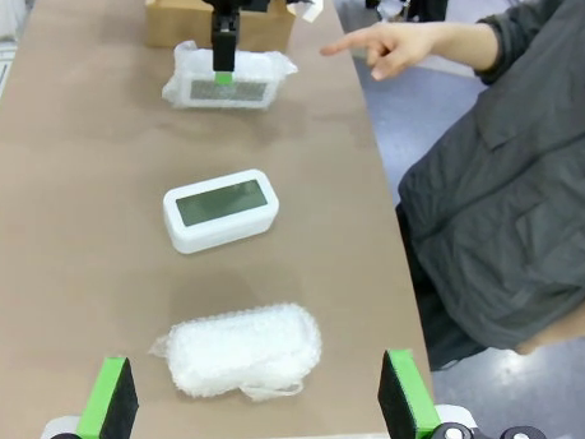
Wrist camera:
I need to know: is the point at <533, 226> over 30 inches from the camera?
no
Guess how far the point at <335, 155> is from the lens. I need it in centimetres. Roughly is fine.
70 centimetres
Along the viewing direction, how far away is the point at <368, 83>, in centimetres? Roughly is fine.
217 centimetres
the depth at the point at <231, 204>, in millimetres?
558 millimetres
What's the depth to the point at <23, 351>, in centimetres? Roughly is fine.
45 centimetres
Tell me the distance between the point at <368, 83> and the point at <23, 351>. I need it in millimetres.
2019 millimetres
